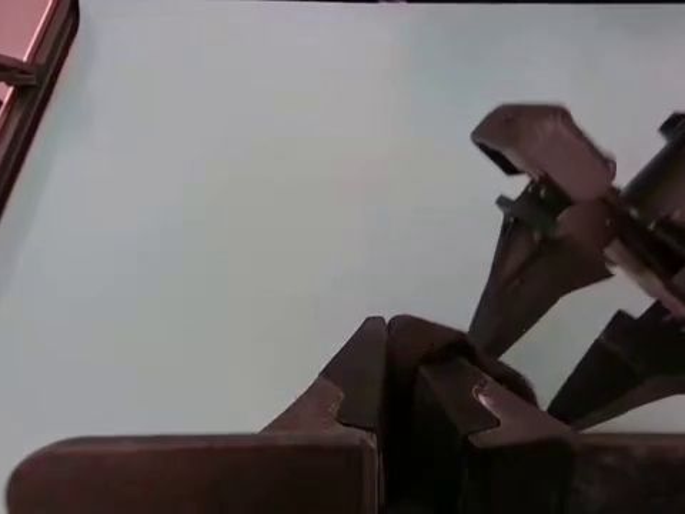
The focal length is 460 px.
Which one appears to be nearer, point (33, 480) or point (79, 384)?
point (33, 480)

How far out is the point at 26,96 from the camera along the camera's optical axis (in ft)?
1.367

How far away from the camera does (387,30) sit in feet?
1.452

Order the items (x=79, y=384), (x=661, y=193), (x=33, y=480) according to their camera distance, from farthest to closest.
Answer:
1. (x=79, y=384)
2. (x=661, y=193)
3. (x=33, y=480)

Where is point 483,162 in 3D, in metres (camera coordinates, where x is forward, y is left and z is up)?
(0.375, -0.114, 0.077)

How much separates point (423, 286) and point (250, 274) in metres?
0.129

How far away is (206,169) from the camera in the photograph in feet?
1.275

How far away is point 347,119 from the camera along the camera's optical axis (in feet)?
1.322

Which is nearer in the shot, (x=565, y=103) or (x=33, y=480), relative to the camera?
(x=33, y=480)

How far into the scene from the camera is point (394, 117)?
0.401 meters

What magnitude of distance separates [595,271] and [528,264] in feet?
0.081

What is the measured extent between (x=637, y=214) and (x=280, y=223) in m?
0.254

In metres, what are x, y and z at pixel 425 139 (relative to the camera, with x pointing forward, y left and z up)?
(0.389, -0.070, 0.099)

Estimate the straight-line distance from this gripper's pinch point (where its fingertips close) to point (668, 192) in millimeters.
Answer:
120

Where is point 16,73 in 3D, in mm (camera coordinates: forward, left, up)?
(418, 295, 166)

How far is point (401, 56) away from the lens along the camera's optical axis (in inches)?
16.88

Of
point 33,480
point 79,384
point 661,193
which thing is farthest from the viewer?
point 79,384

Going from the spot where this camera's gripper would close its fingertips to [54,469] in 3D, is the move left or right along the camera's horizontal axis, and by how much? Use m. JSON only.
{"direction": "left", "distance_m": 0.033}

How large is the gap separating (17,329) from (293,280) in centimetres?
20.8

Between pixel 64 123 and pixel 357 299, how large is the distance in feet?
1.029

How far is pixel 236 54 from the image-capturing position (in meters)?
0.439

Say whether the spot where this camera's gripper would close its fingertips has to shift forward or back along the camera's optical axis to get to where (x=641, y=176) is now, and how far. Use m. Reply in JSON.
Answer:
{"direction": "forward", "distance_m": 0.052}

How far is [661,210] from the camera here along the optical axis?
159 mm

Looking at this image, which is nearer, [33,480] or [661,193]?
[33,480]

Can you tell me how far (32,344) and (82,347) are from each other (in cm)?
3.9

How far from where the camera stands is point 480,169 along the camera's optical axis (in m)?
0.373

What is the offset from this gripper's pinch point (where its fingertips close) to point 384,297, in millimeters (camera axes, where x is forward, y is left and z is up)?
(227, -20, -10)
